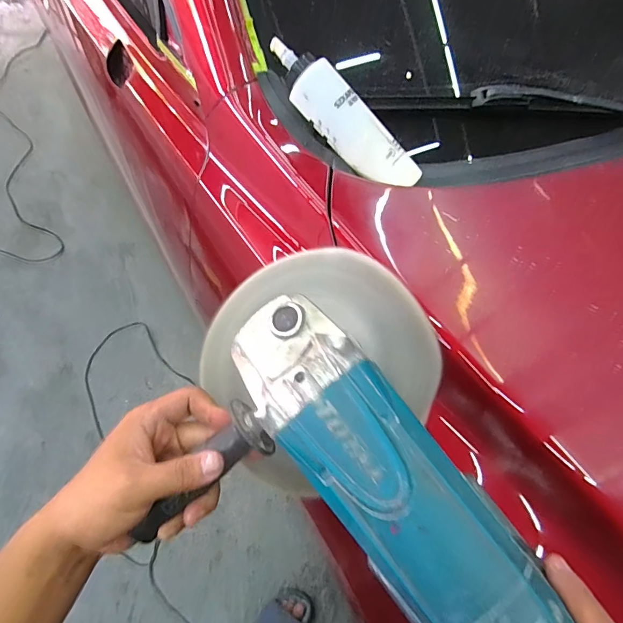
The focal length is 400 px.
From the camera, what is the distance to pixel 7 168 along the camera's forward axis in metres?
1.850

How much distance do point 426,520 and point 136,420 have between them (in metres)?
0.214

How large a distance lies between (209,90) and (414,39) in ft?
0.874

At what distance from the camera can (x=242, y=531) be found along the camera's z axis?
1.218 m

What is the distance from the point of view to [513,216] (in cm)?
43.4

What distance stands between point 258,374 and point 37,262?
1.721 meters

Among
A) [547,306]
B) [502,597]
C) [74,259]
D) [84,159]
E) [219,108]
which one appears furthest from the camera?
[84,159]

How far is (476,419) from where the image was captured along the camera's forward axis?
0.366 m

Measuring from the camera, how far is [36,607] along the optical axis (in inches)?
11.11

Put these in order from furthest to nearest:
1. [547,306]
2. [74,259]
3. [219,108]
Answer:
[74,259], [219,108], [547,306]

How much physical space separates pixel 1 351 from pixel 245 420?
5.065 feet

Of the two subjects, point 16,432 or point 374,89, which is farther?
point 16,432

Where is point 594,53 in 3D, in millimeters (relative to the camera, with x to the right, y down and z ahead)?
(405, -369, 578)

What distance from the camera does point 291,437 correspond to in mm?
260

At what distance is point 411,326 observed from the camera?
1.200 ft

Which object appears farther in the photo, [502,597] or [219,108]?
[219,108]

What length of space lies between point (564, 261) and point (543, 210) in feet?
0.213

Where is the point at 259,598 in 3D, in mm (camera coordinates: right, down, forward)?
(-144, 796, 1121)

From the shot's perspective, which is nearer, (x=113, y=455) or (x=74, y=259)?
(x=113, y=455)

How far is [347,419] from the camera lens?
24.9cm

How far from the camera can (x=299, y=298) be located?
31.9 centimetres

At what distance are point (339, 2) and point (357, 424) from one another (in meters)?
0.521

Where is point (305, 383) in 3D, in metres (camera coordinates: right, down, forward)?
(-0.004, 0.046, 0.261)
